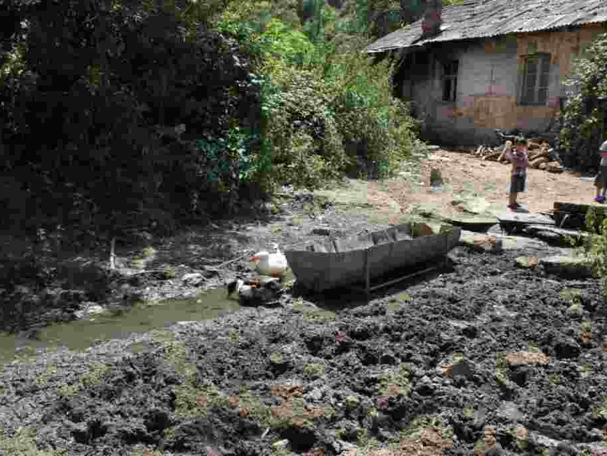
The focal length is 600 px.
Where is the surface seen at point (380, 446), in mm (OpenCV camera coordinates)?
(480, 1368, 3723)

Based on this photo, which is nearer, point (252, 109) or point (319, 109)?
point (252, 109)

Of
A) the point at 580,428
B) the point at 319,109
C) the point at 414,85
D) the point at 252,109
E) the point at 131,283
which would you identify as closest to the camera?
the point at 580,428

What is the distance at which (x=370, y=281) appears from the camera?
6844mm

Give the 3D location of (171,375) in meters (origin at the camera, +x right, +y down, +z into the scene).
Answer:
(-0.95, 1.06, 4.30)

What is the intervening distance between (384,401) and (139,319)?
9.01ft

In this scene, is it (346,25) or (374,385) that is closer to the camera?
(374,385)

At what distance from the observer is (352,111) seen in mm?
13860

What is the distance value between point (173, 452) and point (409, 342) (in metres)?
2.41

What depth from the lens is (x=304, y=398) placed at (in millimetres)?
4121

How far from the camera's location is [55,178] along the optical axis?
8365 mm

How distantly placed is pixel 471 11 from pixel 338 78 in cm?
1005

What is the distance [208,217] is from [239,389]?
5303 millimetres

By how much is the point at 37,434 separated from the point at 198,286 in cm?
328

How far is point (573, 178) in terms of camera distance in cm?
1431

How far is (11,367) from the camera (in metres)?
4.63

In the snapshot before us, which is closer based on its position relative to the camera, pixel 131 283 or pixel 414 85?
pixel 131 283

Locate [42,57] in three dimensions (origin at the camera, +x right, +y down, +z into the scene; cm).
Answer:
(-359, -233, 817)

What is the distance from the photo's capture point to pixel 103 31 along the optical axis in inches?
339

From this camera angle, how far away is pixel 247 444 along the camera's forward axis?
3.62 meters

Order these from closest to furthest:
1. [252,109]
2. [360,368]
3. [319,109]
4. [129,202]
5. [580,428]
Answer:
[580,428] < [360,368] < [129,202] < [252,109] < [319,109]

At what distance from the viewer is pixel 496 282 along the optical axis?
6904mm

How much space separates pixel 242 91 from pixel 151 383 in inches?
278
